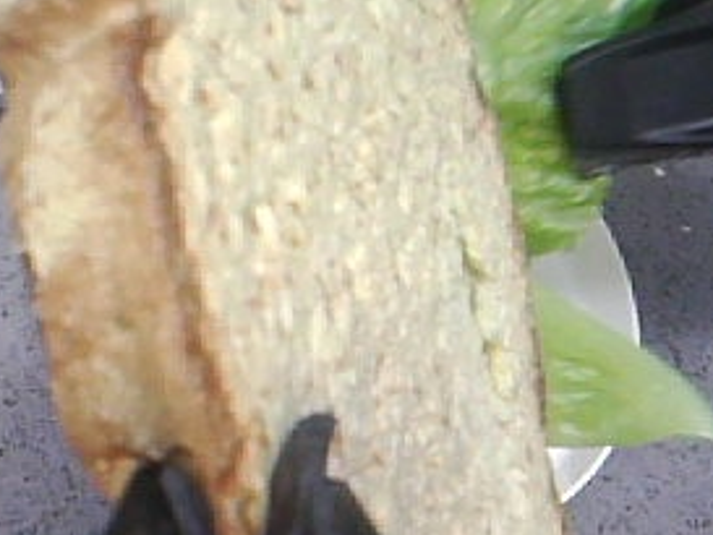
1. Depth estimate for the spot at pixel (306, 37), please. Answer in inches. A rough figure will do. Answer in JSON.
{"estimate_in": 6}
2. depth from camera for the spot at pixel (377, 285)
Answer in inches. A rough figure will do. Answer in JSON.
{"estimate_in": 6}
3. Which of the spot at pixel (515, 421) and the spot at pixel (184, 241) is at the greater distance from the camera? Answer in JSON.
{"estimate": "spot at pixel (515, 421)"}
